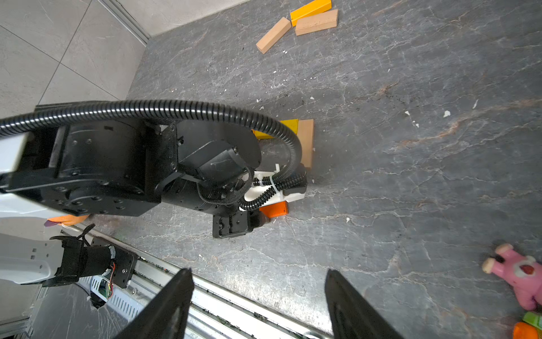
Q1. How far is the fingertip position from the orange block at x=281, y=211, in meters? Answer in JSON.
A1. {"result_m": 0.237}

